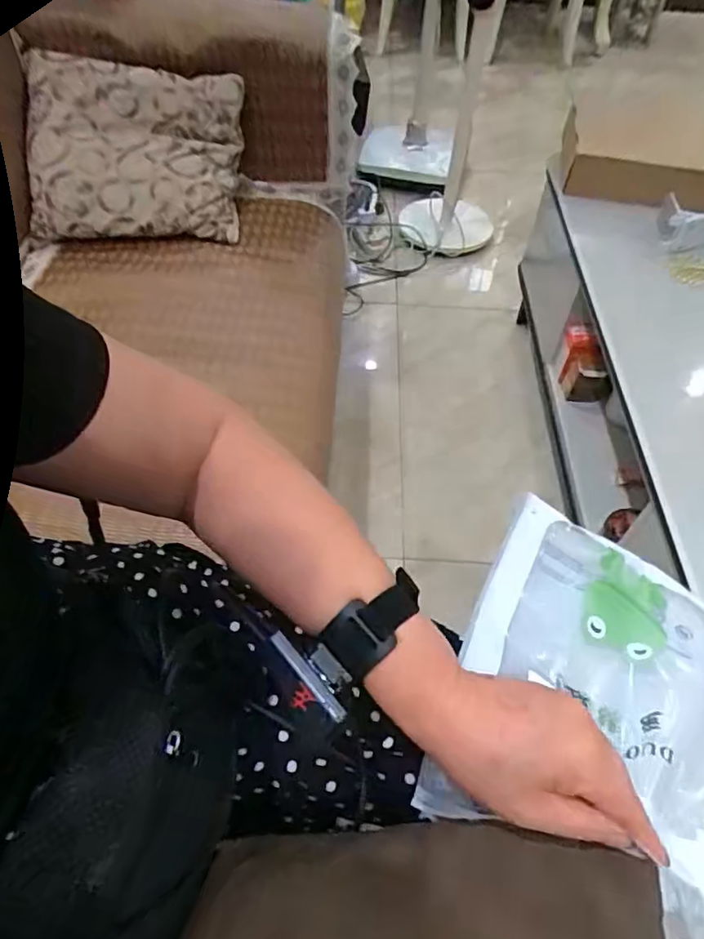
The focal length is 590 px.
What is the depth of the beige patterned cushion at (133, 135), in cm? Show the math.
Edge pixels: (25, 146), (243, 146)
Actual size: about 38.8 cm
Size in the image = 243 - 25 = 218 px
Distance = focal length * actual size / size in the image = 590 * 38.8 / 218 = 105.0 cm
